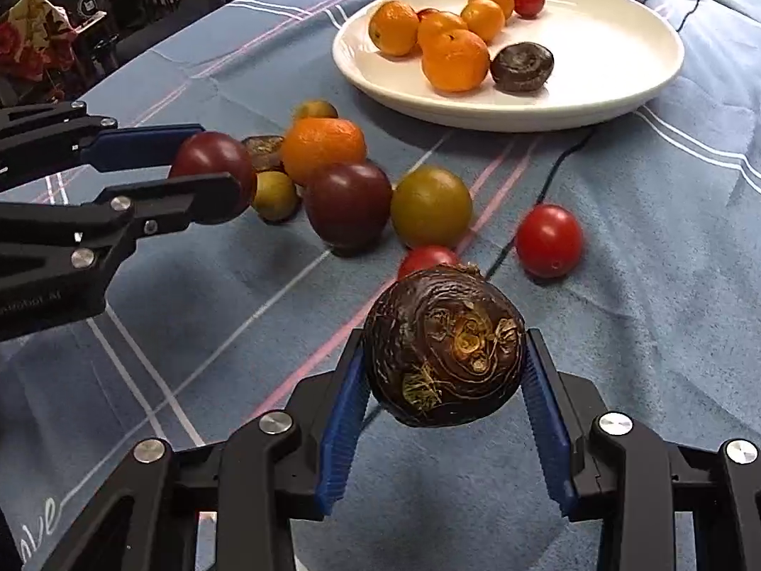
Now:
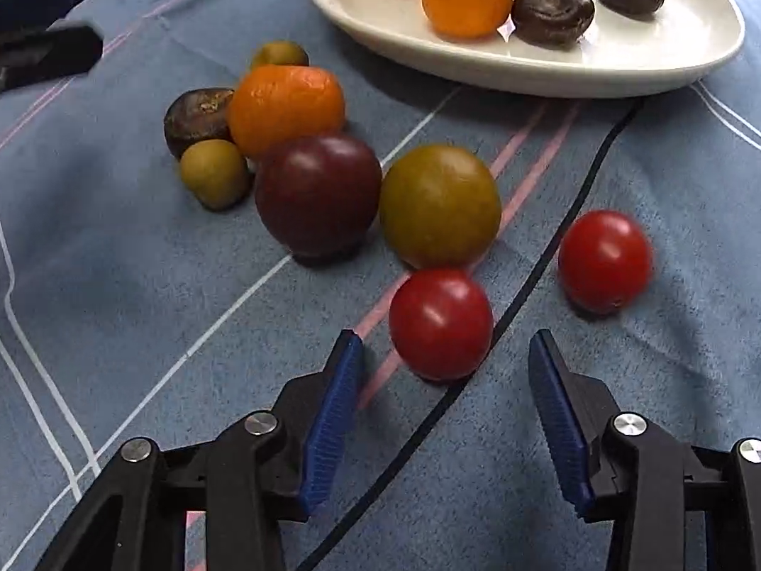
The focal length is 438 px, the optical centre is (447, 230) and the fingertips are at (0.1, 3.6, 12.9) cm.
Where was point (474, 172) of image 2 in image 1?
[453, 185]
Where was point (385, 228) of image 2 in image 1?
[395, 227]
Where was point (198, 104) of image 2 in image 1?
[256, 147]
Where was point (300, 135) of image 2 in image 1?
[334, 166]
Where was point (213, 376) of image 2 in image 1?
[272, 334]
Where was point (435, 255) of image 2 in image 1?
[427, 241]
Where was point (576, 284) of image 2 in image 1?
[528, 258]
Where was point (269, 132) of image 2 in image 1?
[312, 165]
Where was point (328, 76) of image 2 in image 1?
[353, 124]
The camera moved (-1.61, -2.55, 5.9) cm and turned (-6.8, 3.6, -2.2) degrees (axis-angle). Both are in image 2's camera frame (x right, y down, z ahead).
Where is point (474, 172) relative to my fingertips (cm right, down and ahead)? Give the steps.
Same point in image 1: (453, 185)
Lens distortion: small
Without the rotation = (453, 185) rotated by (6.8, -3.6, 2.2) degrees = (428, 131)
Disparity in x = 428 - 474 = -46 px
Pixels from centre = 428 - 447 = -19 px
Depth = (focal length * move right - pixels from centre * move ahead) / disparity = (438 * (-1.61) - (-19) * 5.9) / (-46) = (-705.18 - (-112.1)) / (-46) = -593.08 / (-46) = 12.9 cm
Right of the camera = (x - centre x) * depth / focal length = (474 - 447) * 12.9 / 438 = 0.8 cm
Down from the camera = (y - centre y) * depth / focal length = (172 - 230) * 12.9 / 438 = -1.7 cm
Offset = (right, down, depth) - fingertips = (0.8, -1.7, 12.9) - (0.1, 3.6, 12.9) = (0.7, -5.3, 0.0) cm
Between the fingers? no
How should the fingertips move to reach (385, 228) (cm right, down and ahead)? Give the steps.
Same point in image 1: (395, 227)
Lens distortion: small
Without the rotation = (395, 227) rotated by (6.8, -3.6, 2.2) degrees = (367, 172)
Disparity in y = 172 - 228 = -56 px
Pixels from centre = 172 - 230 = -58 px
Depth = (focal length * move down - pixels from centre * move ahead) / disparity = (438 * (-2.55) - (-58) * 5.9) / (-56) = (-1116.9 - (-342.2)) / (-56) = -774.7 / (-56) = 13.8 cm
Right of the camera = (x - centre x) * depth / focal length = (385 - 447) * 13.8 / 438 = -2.0 cm
Down from the camera = (y - centre y) * depth / focal length = (228 - 230) * 13.8 / 438 = -0.1 cm
Offset = (right, down, depth) - fingertips = (-2.0, -0.1, 13.8) - (0.1, 3.6, 12.9) = (-2.1, -3.7, 0.9) cm
Between the fingers? no
